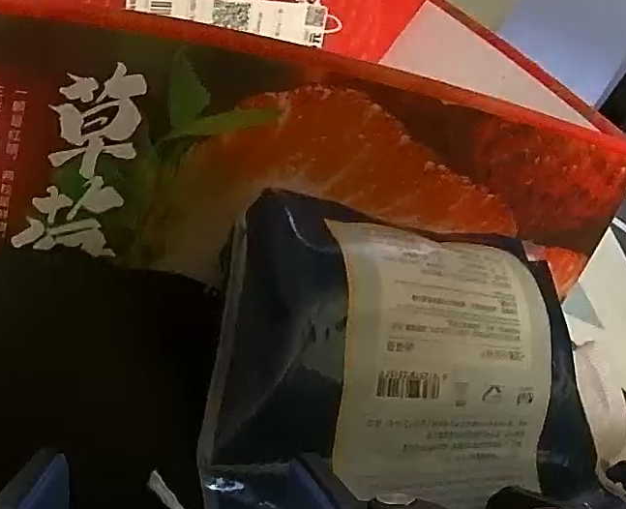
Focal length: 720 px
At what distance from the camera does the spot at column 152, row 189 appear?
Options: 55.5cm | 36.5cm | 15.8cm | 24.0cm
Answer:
24.0cm
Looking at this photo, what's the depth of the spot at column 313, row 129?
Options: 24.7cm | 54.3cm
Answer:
24.7cm
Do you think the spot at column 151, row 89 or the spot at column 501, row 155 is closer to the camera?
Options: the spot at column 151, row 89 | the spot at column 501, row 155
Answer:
the spot at column 151, row 89
